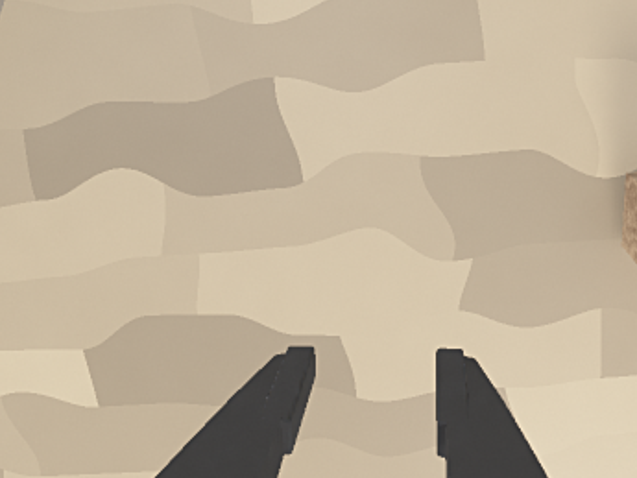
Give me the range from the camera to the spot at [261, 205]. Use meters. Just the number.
0.217
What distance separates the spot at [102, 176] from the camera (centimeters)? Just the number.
22.3
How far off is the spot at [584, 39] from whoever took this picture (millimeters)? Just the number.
183
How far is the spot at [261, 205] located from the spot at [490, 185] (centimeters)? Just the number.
7.4
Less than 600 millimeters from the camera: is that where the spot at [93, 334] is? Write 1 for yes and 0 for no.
1
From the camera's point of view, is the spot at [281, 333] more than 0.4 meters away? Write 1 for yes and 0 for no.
0
